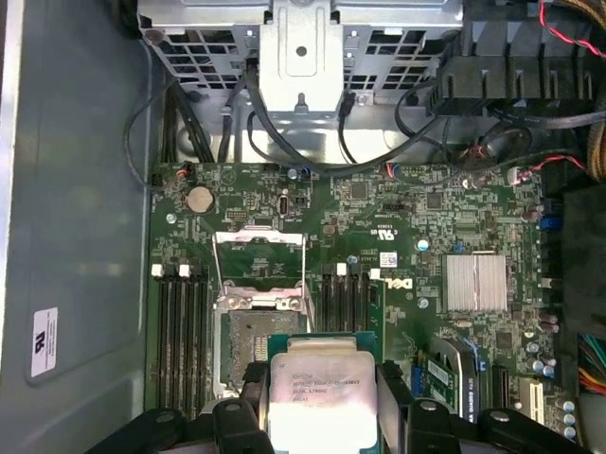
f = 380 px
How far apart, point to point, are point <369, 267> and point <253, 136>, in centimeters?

14

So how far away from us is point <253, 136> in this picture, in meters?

0.31

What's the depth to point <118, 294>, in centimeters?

25

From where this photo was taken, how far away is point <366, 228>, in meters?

0.29

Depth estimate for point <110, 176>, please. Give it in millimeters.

238

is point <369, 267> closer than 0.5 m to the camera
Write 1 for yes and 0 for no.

1

